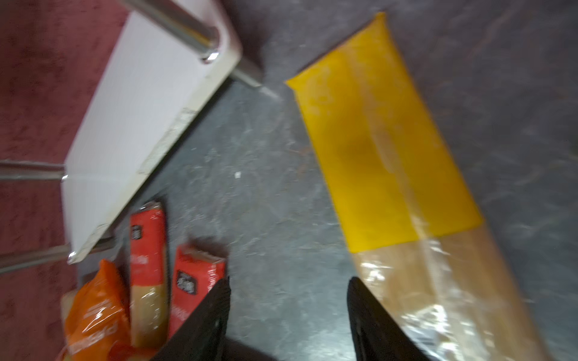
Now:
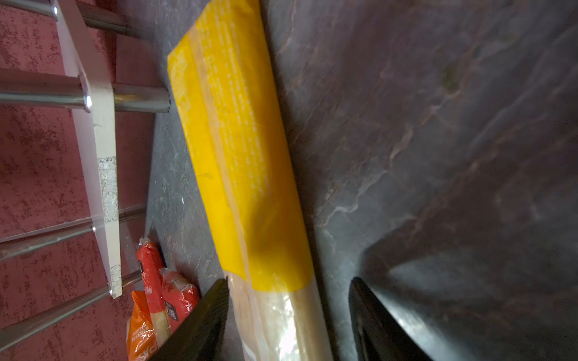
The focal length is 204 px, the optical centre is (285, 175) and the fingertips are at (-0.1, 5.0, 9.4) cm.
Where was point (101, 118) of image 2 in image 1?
[217, 73]
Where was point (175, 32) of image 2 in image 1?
[301, 29]
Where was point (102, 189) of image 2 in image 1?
[161, 138]
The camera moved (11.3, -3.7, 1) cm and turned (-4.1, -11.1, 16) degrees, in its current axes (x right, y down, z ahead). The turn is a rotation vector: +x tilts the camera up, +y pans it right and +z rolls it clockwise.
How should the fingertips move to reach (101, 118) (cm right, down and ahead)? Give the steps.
Match in image 1: (217, 73)
Lens distortion: small
Corrected for the turn = (217, 73) rotated by (4.1, 11.1, -16) degrees = (230, 78)
Parallax in x = 230 - 101 = 129 px
Pixels from centre = 230 - 285 = -55 px
Depth = (focal length · move right - pixels from centre · move ahead) / parallax = (204 · 11.3 - (-55) · 1) / 129 = (2305.2 - (-55)) / 129 = 2360.2 / 129 = 18.3 cm
Right of the camera ≈ -16.6 cm
Down from the camera ≈ -4.8 cm
From the fingertips = (right, down, depth) - fingertips = (-16.6, -4.8, 18.3) - (-0.1, 5.0, 9.4) = (-16.5, -9.8, 8.9) cm
If I closed now, would that point be between the fingertips? no
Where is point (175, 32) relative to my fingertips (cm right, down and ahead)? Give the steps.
Match in image 1: (301, 29)
Lens distortion: small
Corrected for the turn = (301, 29) rotated by (4.1, 11.1, -16) degrees = (297, -1)
Parallax in x = 297 - 175 = 122 px
Pixels from centre = 297 - 285 = 12 px
Depth = (focal length · move right - pixels from centre · move ahead) / parallax = (204 · 11.3 - 12 · 1) / 122 = (2305.2 - 12) / 122 = 2293.2 / 122 = 18.8 cm
Right of the camera ≈ -10.1 cm
Down from the camera ≈ -12.3 cm
From the fingertips = (right, down, depth) - fingertips = (-10.1, -12.3, 18.8) - (-0.1, 5.0, 9.4) = (-10.0, -17.3, 9.4) cm
If I closed now, would that point be between the fingertips? no
